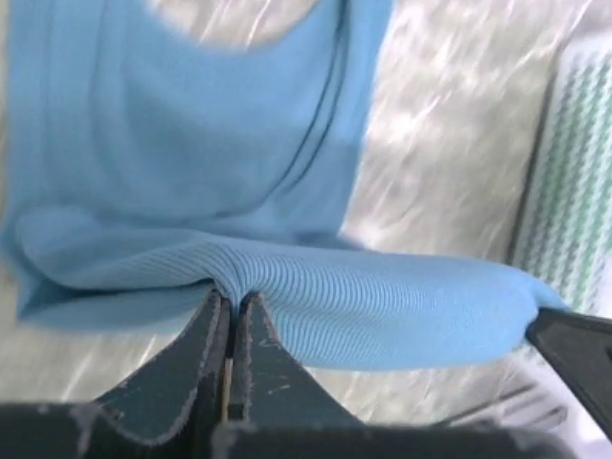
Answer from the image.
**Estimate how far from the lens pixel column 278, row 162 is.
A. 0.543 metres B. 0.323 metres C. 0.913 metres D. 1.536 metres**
B. 0.323 metres

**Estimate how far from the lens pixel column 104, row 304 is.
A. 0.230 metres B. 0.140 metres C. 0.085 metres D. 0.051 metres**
A. 0.230 metres

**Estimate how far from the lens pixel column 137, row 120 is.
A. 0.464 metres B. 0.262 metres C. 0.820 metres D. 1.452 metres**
B. 0.262 metres

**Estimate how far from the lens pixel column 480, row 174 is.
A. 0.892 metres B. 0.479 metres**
B. 0.479 metres

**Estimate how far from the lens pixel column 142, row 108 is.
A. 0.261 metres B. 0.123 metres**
A. 0.261 metres

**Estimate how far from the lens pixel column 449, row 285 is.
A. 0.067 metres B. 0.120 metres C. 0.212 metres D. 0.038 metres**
C. 0.212 metres

